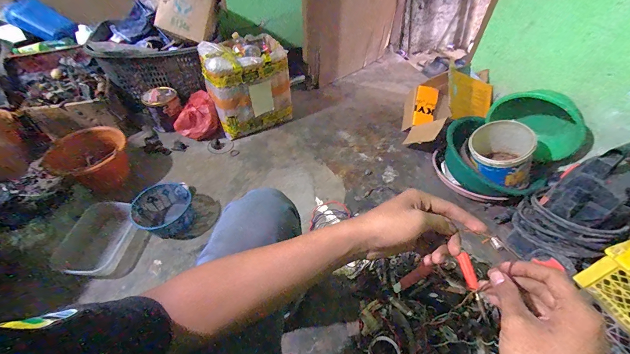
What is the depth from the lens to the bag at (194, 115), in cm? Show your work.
Opposite edges: (207, 92), (182, 135)
Actual size across the line of sight ≈ 22.5 cm
Size in pixels = sqrt((207 - 182)^2 + (135 - 92)^2) = 50 px
Focal length ≈ 280 px
Depth = focal length * actual size / size in pixels = 280 * 22.5 / 50 = 126.0 cm
